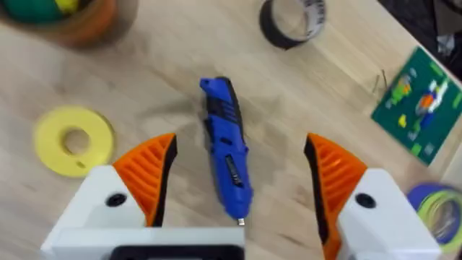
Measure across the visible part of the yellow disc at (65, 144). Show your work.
True size ≈ 9.1 cm
Endpoints: (41, 159), (105, 121)
Size in pixels = √((105 − 41)² + (159 − 121)²) = 74 px
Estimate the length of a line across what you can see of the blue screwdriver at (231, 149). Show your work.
True size ≈ 5.1 cm
Endpoints: (211, 154), (246, 147)
Size in pixels = √((246 − 211)² + (154 − 147)²) = 36 px
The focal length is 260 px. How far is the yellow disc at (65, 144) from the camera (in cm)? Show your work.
Distance from the camera = focal length × true size / size in pixels = 260 × 9.1 / 74 = 32.0 cm
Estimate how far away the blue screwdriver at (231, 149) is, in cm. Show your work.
Distance from the camera = focal length × true size / size in pixels = 260 × 5.1 / 36 = 36.8 cm
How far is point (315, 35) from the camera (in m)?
0.37
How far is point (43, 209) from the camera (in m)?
0.35
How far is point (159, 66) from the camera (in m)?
0.37
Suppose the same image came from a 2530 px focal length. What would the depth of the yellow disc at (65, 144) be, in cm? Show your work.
Distance from the camera = focal length × true size / size in pixels = 2530 × 9.1 / 74 = 311.1 cm
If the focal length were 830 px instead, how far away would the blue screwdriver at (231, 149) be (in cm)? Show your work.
Distance from the camera = focal length × true size / size in pixels = 830 × 5.1 / 36 = 117.6 cm
